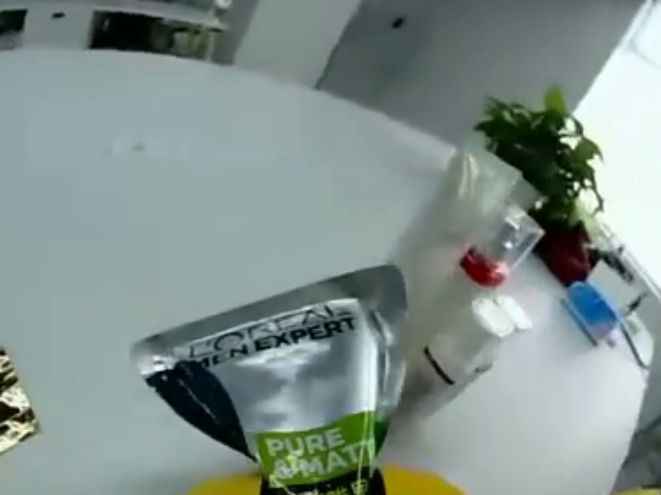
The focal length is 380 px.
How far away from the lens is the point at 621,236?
166.3cm

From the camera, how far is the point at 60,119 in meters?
0.38

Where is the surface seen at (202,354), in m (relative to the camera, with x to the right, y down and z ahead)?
(-0.046, 0.037, 0.124)

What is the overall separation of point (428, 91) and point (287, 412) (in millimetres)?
2855

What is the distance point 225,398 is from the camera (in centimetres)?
11.5

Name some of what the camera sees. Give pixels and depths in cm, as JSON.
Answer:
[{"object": "pump bottle", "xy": [478, 310], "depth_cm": 18.9}, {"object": "tube", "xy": [488, 267], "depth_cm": 21.5}, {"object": "round white bench", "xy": [62, 230], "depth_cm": 24.8}]

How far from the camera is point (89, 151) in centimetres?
34.8

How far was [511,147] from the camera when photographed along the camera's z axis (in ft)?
2.64

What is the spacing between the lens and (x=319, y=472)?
98mm

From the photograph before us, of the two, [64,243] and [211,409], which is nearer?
[211,409]

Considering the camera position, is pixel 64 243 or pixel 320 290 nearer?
pixel 320 290

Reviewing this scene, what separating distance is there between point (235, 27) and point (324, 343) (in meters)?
2.78

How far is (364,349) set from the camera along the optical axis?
130mm

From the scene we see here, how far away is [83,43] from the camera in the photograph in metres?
1.48

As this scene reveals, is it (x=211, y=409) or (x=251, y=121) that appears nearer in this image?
(x=211, y=409)

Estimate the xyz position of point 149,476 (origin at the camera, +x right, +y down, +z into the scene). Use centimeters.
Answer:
(-9.4, 11.5, 14.9)

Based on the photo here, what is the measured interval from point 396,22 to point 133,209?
3129 mm

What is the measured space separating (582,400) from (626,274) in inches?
39.10
